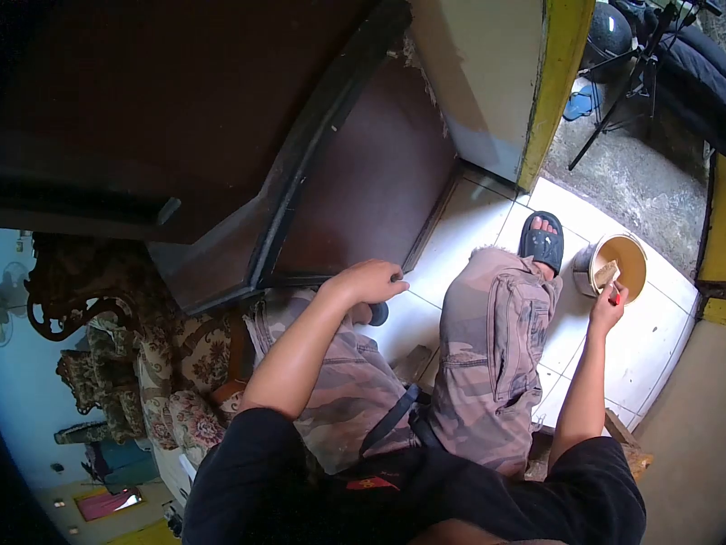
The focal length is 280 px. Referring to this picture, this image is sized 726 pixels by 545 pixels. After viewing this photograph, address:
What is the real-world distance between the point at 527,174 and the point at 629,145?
1.958 feet

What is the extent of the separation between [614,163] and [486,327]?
2.947 ft

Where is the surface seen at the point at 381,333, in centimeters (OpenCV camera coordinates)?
(5.9, 20.8, 93.0)

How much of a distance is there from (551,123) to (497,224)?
47.3 cm

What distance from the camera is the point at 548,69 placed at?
0.674ft

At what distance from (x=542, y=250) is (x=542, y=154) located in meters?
0.28

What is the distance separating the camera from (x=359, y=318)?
2.684ft

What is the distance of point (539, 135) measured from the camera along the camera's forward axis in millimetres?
366

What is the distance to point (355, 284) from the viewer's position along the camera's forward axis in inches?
15.27

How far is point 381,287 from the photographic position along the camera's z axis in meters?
0.41

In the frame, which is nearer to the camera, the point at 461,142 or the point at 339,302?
the point at 339,302

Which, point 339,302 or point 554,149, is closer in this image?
point 339,302

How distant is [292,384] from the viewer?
0.35 m

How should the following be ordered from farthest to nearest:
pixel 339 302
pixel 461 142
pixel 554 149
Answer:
pixel 554 149 → pixel 461 142 → pixel 339 302

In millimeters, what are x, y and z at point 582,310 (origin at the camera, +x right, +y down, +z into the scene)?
(661, 121, 649)

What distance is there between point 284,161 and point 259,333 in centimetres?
30.1

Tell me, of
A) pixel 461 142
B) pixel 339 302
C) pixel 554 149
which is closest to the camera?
pixel 339 302

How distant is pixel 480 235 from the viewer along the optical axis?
78.7cm

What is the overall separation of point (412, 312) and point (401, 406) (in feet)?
1.54

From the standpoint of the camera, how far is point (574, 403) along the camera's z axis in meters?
0.35

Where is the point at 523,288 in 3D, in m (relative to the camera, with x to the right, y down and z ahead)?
(0.197, 0.020, 0.304)

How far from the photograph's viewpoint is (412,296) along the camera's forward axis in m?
0.90

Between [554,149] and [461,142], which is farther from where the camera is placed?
[554,149]
